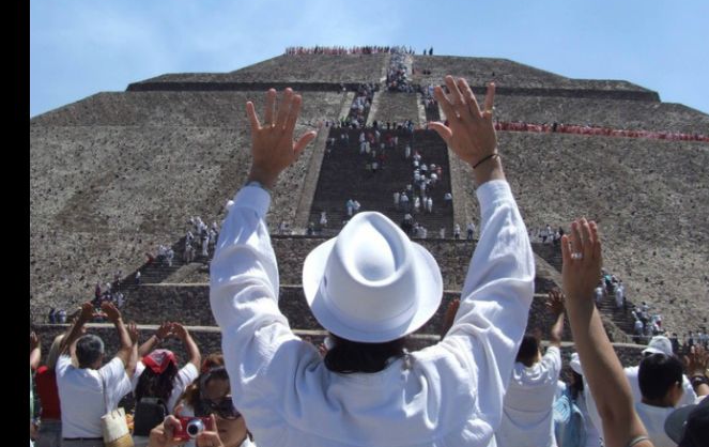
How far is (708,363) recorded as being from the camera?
15.6 feet

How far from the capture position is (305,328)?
15533mm

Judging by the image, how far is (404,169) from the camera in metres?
29.0

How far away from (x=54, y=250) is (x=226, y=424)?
2436cm

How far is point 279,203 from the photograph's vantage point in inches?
1080

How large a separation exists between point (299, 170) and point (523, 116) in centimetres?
1772

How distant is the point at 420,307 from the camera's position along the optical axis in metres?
1.97

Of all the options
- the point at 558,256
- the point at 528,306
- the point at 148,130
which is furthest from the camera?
the point at 148,130

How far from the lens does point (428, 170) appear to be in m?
28.9

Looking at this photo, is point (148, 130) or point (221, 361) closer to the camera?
point (221, 361)

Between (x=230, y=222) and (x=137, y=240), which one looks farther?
(x=137, y=240)

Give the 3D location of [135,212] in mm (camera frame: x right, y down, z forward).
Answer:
(-7988, -409, 28446)

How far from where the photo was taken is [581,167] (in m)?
32.2

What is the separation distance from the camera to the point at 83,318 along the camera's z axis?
15.2 feet

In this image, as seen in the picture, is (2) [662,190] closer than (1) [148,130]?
Yes

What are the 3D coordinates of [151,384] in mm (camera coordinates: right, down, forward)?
(-1126, 893, 4322)

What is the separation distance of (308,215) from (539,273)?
9.55 meters

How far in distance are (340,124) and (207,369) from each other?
31766 millimetres

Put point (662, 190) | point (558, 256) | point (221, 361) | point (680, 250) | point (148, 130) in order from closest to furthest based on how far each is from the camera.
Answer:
point (221, 361) → point (558, 256) → point (680, 250) → point (662, 190) → point (148, 130)

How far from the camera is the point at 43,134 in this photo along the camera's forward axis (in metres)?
38.3

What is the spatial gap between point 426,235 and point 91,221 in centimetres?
1221

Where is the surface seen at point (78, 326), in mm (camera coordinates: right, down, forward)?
(-1641, 614, 4649)

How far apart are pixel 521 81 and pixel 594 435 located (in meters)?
46.4
